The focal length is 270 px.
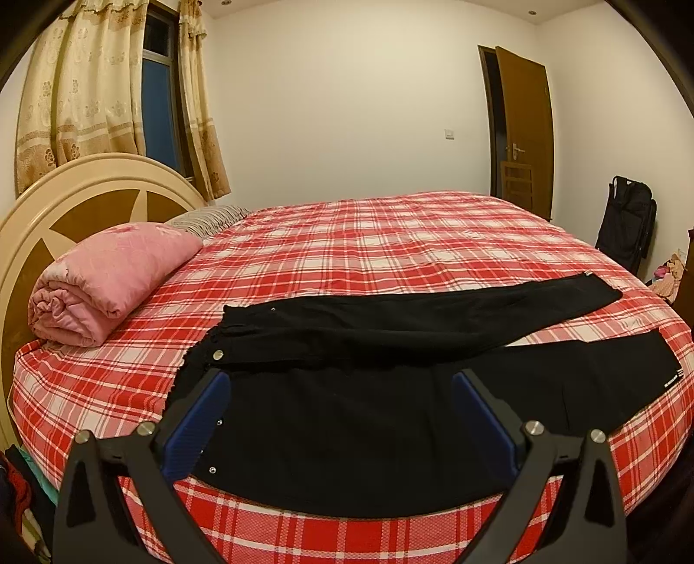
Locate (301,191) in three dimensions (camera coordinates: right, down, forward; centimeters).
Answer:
(-31.9, -88.5, 212.4)

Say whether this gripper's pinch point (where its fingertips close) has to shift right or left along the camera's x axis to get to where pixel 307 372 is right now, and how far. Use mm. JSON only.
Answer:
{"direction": "left", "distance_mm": 40}

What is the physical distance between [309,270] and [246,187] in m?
1.832

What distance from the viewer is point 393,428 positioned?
24.2 cm

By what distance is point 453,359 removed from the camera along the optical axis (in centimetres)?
31.2

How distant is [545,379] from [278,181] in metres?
2.246

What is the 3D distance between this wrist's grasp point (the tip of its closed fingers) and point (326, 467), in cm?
15.2

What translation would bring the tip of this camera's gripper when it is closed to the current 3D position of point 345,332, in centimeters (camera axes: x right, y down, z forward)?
(0.9, 1.3, 22.0)

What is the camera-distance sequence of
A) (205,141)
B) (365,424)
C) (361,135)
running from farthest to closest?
(361,135) > (205,141) > (365,424)

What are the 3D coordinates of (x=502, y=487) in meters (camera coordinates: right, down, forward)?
(0.155, 0.182, 0.166)

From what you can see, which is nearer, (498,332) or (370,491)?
(370,491)

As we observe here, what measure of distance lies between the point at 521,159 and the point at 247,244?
96.91 inches

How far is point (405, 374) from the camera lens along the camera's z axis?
0.302 m

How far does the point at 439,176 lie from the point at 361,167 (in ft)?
2.370

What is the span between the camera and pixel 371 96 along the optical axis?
174.4 cm

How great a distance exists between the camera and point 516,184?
186.5 cm

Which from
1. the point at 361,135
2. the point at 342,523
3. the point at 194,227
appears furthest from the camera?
the point at 361,135

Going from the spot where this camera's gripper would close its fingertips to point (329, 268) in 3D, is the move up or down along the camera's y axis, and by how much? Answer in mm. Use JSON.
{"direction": "up", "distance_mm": 99}

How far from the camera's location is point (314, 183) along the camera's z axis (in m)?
2.095

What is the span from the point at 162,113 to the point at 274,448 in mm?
1924

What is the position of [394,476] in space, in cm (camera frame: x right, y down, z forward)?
(5.2, 16.6, 20.0)

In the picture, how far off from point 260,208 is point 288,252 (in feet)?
5.378

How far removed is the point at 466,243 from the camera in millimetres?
678

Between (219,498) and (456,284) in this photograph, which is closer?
(219,498)

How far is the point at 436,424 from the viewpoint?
0.238 m

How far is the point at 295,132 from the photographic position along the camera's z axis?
6.123 ft

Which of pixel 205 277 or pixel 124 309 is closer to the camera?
pixel 124 309
